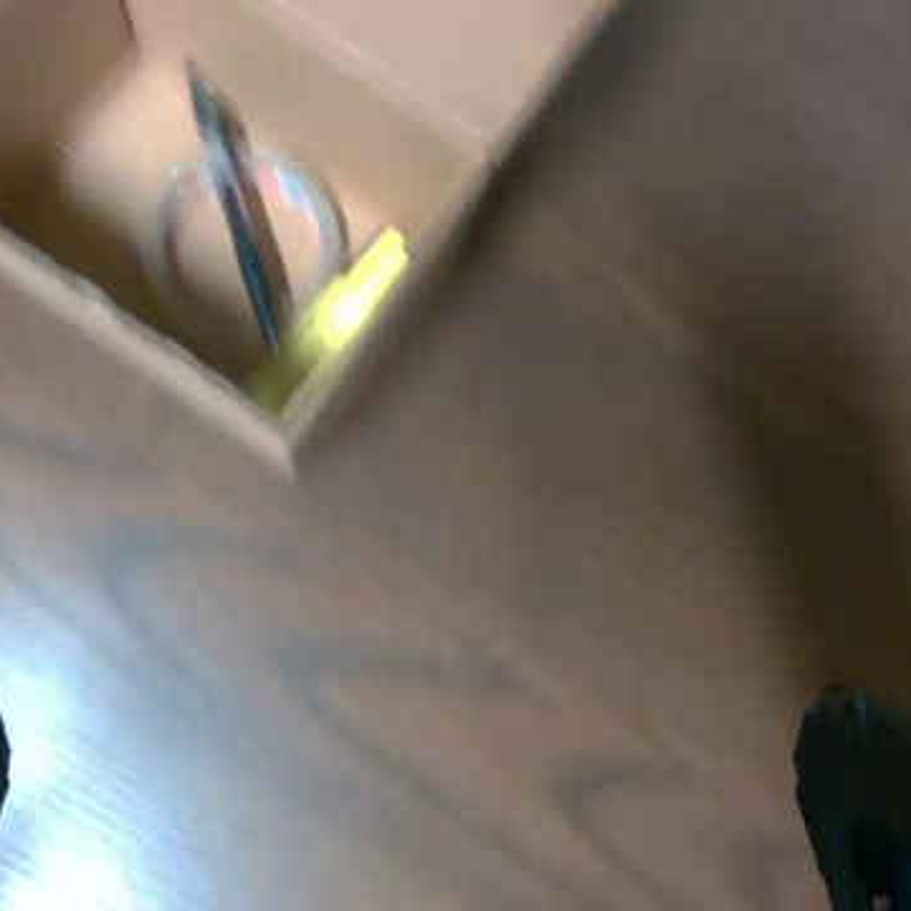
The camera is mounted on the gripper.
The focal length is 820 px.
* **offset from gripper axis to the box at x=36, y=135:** 0.165 metres left, 0.048 metres up
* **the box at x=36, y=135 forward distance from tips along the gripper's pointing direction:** 0.327 metres
